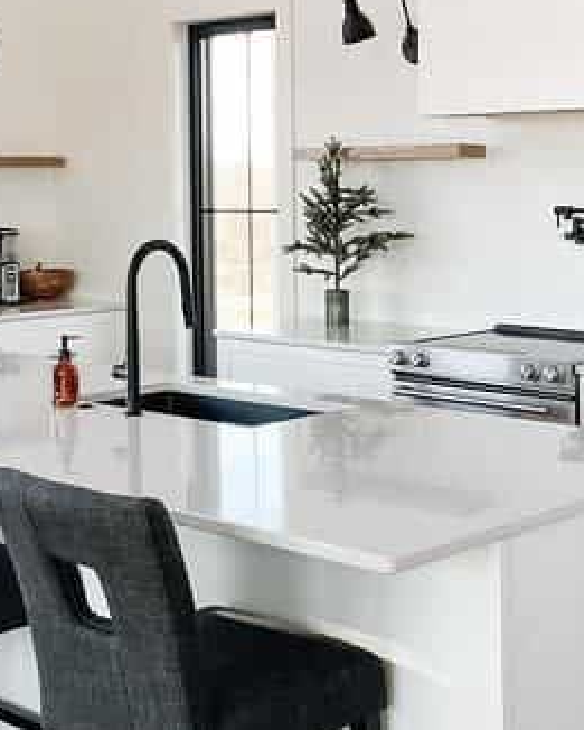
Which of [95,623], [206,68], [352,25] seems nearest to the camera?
[95,623]

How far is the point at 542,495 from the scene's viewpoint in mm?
2592

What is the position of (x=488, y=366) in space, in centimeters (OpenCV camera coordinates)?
(62, 0, 471)

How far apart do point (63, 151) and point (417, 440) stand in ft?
14.5

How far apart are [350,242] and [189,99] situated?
1.39 m

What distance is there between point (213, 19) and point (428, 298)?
167cm

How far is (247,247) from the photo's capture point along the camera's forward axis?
256 inches

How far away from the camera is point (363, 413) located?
137 inches

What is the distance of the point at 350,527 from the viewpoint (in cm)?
239

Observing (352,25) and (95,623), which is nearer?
(95,623)

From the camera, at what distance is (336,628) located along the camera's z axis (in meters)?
2.75

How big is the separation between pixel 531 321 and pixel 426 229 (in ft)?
1.94

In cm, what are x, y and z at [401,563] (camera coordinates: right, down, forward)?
(16, 29, 221)

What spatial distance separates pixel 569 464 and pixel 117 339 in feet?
14.1

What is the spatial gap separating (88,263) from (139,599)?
4.96 m

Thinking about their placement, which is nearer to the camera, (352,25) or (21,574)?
(21,574)

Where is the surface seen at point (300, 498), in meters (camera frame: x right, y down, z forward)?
(0.02, 0.23, 2.60)

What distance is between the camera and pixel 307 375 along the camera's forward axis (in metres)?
5.33

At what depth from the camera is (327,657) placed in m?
2.56

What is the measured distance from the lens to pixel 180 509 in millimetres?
2533

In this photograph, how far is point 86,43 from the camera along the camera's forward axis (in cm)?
697

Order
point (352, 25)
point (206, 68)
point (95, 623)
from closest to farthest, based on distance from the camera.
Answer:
point (95, 623) → point (352, 25) → point (206, 68)

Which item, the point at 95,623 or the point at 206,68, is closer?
the point at 95,623
